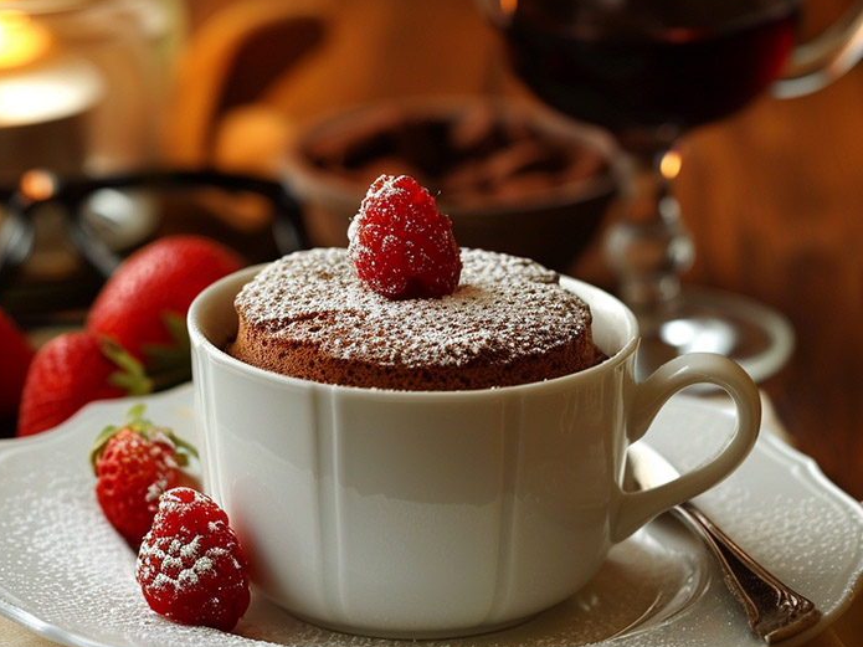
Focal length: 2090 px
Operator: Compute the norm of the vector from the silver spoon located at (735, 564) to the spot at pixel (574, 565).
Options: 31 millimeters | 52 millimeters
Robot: 31 millimeters
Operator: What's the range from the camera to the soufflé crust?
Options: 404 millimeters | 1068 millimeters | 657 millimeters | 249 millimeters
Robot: 404 millimeters
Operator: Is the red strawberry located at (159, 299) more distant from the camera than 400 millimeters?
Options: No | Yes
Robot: Yes
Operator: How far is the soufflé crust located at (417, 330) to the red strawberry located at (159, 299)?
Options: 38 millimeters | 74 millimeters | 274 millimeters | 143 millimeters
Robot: 143 millimeters
